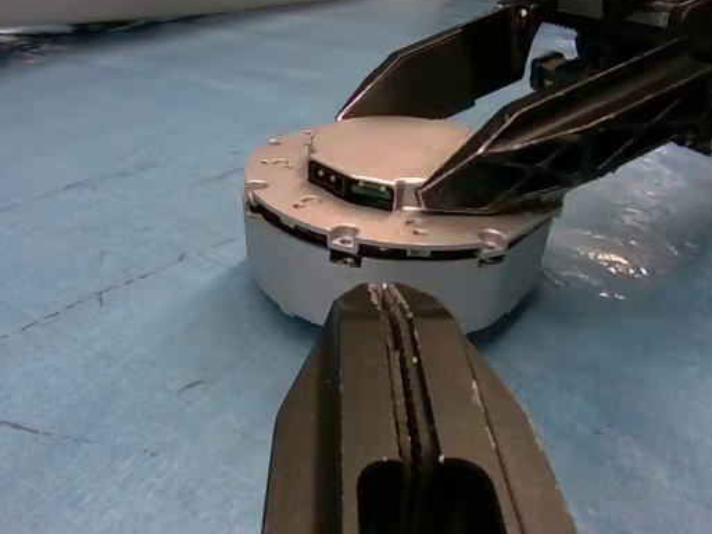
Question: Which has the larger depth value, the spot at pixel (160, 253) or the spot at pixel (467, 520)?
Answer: the spot at pixel (160, 253)

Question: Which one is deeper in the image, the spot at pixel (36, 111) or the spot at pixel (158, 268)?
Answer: the spot at pixel (36, 111)

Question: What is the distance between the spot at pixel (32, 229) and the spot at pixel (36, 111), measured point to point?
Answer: 17 cm

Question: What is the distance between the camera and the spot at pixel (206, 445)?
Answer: 12 cm

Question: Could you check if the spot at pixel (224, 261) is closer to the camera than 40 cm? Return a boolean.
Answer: true

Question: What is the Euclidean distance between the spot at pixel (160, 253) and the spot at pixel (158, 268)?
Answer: 1 cm

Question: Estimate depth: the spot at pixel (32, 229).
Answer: 21 cm

